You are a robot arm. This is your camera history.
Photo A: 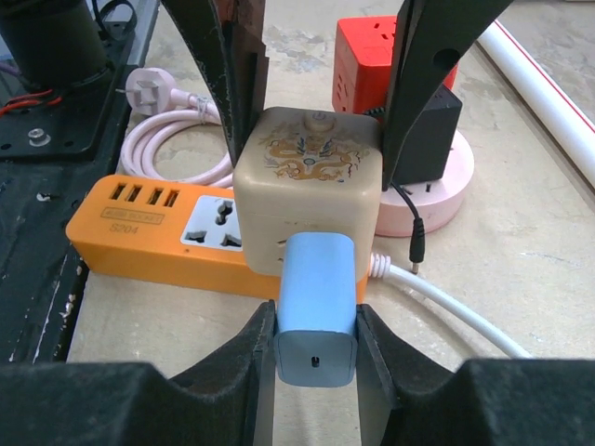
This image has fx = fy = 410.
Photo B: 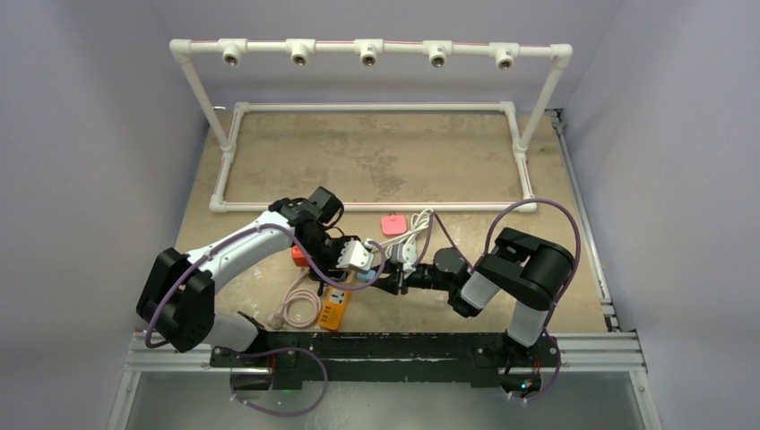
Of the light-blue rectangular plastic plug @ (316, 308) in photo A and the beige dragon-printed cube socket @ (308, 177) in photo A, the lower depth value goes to the light-blue rectangular plastic plug.
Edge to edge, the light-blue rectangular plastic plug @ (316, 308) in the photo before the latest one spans 1 inch.
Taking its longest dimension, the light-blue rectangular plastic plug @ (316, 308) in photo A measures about 2 inches.
